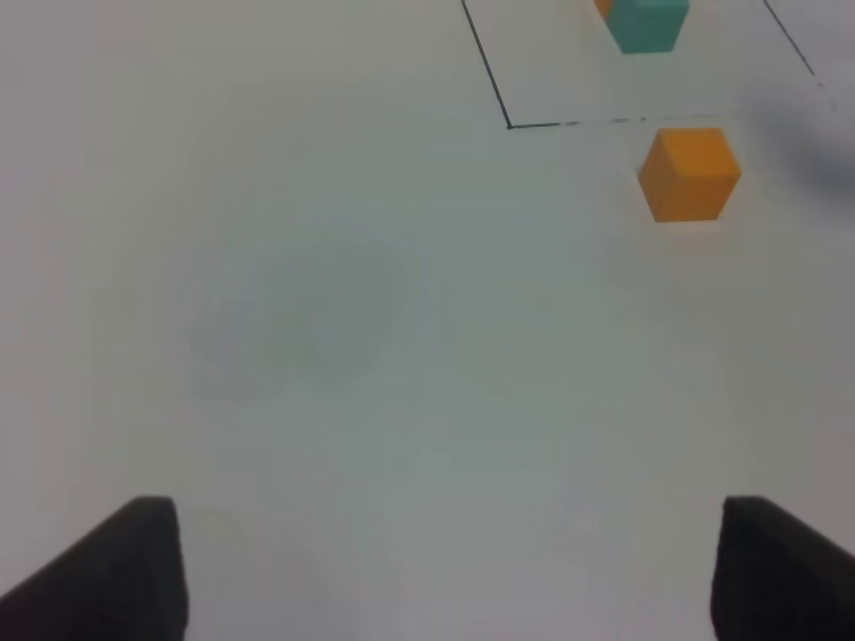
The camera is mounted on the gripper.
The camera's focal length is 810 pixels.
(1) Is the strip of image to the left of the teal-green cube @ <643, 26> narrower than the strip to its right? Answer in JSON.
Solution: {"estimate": "no"}
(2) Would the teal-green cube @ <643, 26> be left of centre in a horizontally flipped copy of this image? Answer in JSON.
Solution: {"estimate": "yes"}
